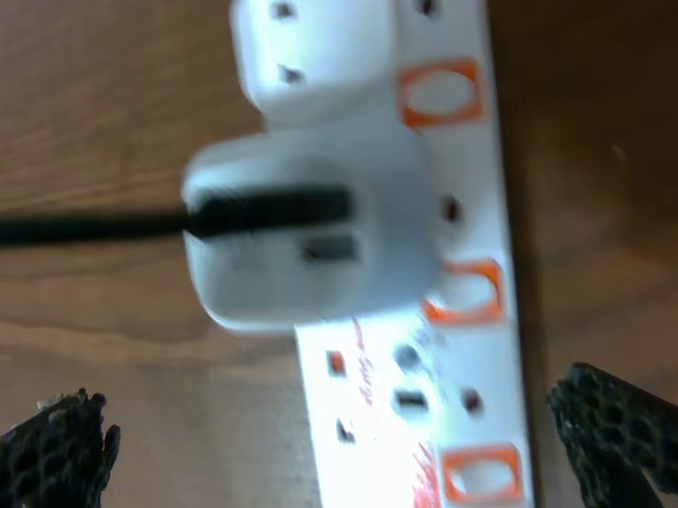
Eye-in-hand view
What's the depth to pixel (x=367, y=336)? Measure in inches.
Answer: The camera is 5.6in from pixel (x=367, y=336).
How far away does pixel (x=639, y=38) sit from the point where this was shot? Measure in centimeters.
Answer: Roughly 13.0cm from the viewpoint.
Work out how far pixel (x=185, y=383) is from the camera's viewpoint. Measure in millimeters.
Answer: Its depth is about 205mm.
